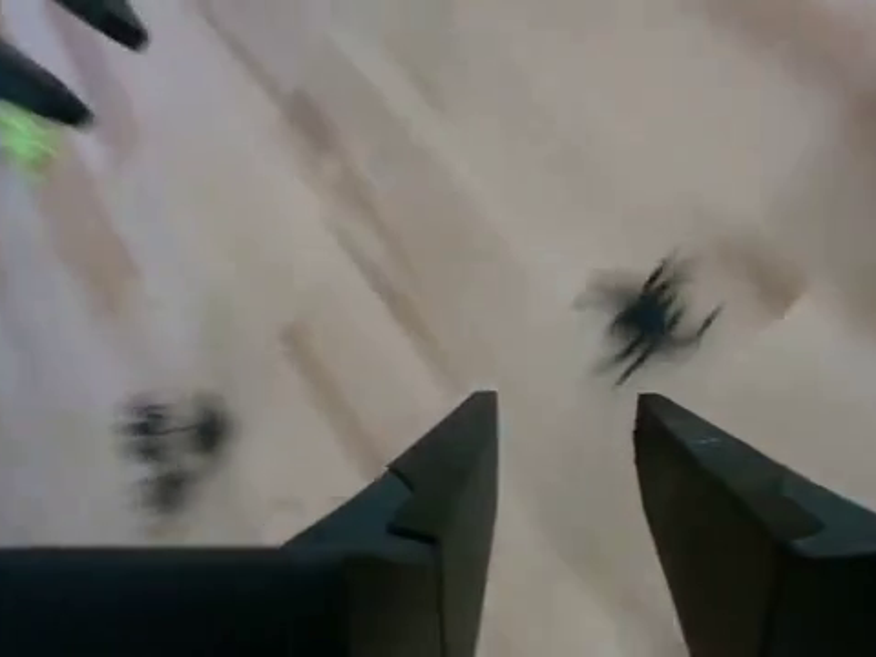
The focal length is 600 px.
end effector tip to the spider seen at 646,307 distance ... 5.1 cm.
